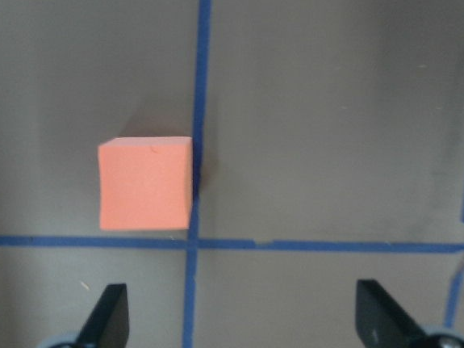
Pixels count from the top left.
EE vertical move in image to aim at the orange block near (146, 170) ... up
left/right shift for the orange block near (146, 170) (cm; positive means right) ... -5.7
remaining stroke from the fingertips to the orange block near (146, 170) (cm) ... 9.7
